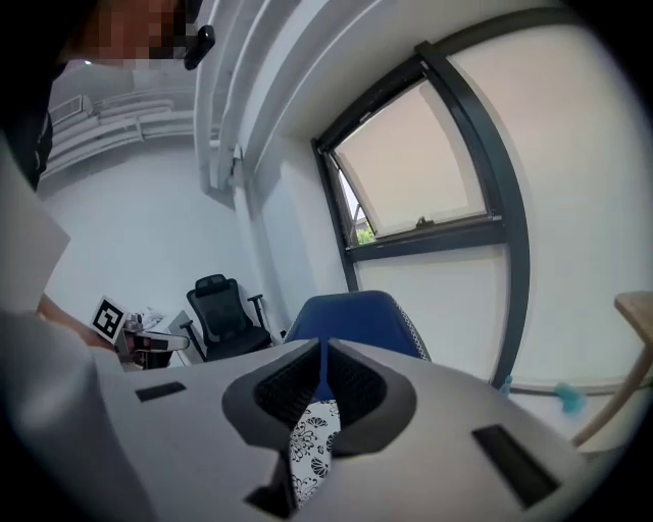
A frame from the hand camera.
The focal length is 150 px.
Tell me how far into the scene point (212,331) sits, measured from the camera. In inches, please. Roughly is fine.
44 in
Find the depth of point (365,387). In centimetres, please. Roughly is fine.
7 cm
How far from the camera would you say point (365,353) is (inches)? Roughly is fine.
3 in
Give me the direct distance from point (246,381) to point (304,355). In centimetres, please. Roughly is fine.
4 cm
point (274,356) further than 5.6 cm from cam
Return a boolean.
true
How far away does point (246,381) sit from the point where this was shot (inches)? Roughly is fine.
2 in
